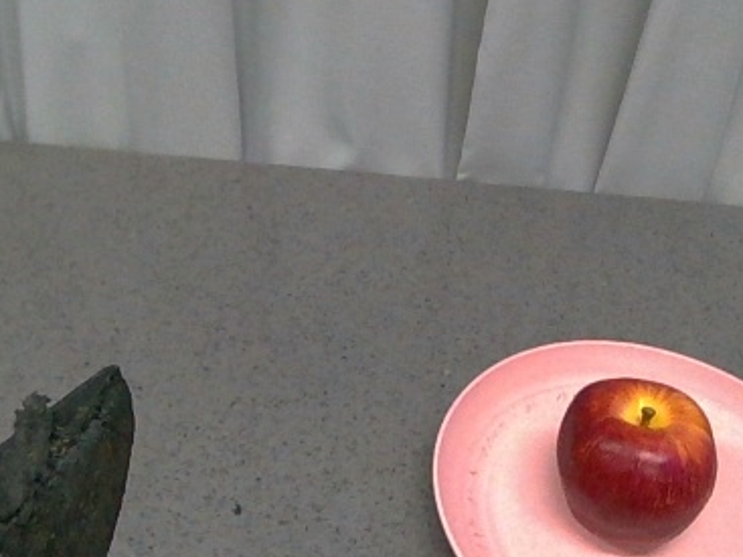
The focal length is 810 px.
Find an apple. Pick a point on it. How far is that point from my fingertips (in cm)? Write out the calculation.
Where the fingertips would meet: pixel (469, 396), depth ≈ 10.2 cm
Apple: pixel (634, 444), depth ≈ 38.2 cm
Ahead = object depth − fingertip depth = 38.2 − 10.2 = 28.0 cm
Right of the fingertips ≈ 10.7 cm
Down from the fingertips ≈ 7.4 cm
Distance = √(ahead² + right² + down²) = √(28.0² + 10.7² + 7.4²) = 30.9 cm
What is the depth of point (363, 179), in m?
0.743
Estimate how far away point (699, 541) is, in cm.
41.7
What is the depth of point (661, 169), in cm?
72.6
